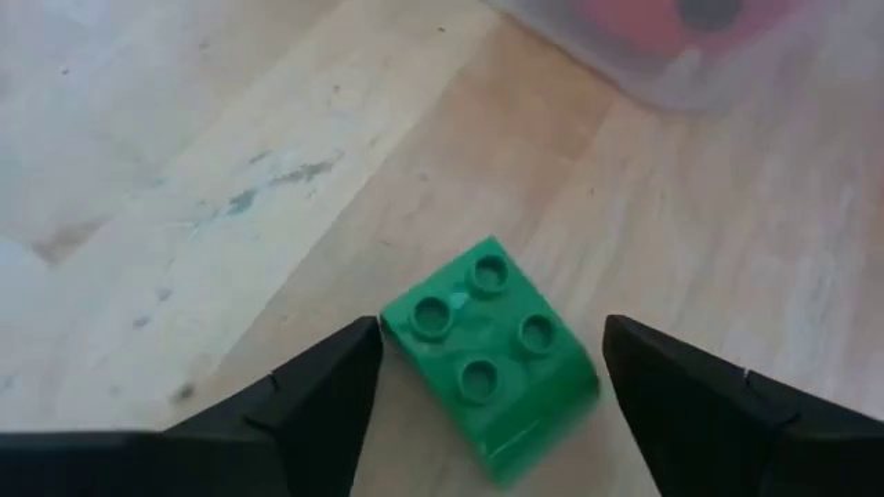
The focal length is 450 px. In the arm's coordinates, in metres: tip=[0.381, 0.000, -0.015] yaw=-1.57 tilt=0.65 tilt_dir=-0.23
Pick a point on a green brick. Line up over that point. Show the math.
Green brick: at (491, 354)
Where the gripper would land: (486, 331)
Gap right in the image ~ -0.003 m
Gap up in the image ~ -0.007 m
Image right, in the arm's axes = (cos(yaw), sin(yaw)) = (cos(-1.57), sin(-1.57)) = (0.001, -1.000)
Image up, in the arm's axes = (-sin(yaw), cos(yaw)) = (1.000, 0.001)
Move = gap right * image right + gap up * image up = -0.003 * (0.001, -1.000) + (-0.007) * (1.000, 0.001) = (-0.007, 0.003) m
Goal = tip + move = (0.381, 0.000) + (-0.007, 0.003) = (0.374, 0.003) m
Length of the move = sqrt((-0.007)**2 + 0.003**2) = 0.008 m
Already lined up (within 0.02 m)? 0.008 < 0.02, so yes
